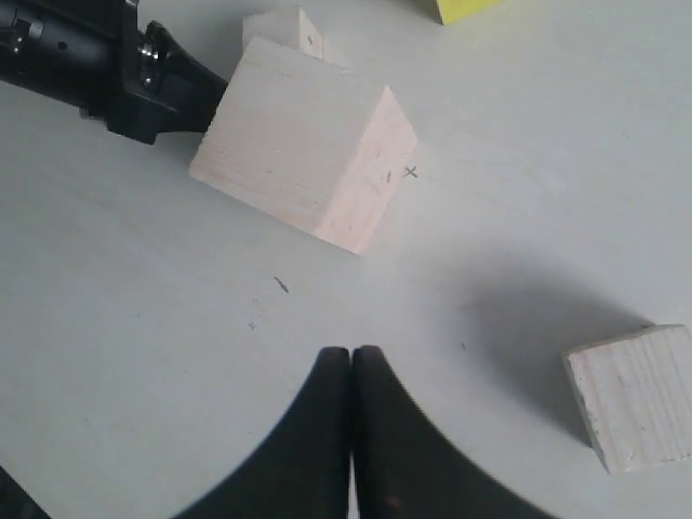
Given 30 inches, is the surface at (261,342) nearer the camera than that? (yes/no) yes
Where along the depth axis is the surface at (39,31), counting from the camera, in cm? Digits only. 23.7
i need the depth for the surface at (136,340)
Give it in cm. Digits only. 36.8
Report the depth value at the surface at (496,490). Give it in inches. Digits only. 2.6
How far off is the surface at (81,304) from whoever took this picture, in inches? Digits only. 15.3
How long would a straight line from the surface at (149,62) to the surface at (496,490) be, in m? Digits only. 0.265
